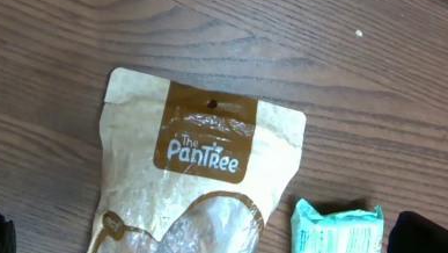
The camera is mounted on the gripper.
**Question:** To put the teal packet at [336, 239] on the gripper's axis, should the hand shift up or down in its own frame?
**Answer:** For pointing at the teal packet at [336, 239], the required vertical shift in gripper coordinates is down.

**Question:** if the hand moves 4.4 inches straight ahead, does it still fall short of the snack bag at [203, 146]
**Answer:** Yes.

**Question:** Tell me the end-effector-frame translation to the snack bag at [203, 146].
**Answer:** The fingertips will meet the snack bag at [203, 146] after a gripper-frame move of 0.9 centimeters right, 7.7 centimeters down and 15.6 centimeters forward.

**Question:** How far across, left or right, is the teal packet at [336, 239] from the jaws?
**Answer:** Centering the tool tip on the teal packet at [336, 239] calls for a sideways translation of 11.3 centimeters right.

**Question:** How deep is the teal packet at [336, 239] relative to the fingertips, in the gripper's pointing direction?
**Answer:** Along the gripper's pointing direction, the teal packet at [336, 239] lies ahead of the fingertips by 14.1 centimeters.

